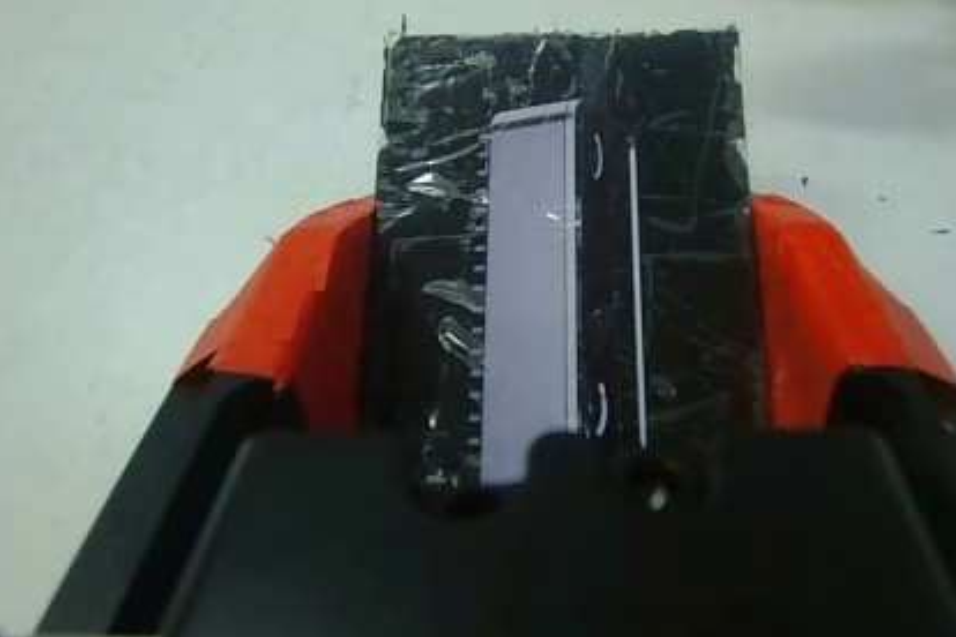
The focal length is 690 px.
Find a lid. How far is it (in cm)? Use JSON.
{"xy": [557, 243], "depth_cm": 10.7}
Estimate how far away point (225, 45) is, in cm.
19.1
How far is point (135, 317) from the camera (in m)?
0.151
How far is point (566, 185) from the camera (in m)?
0.110
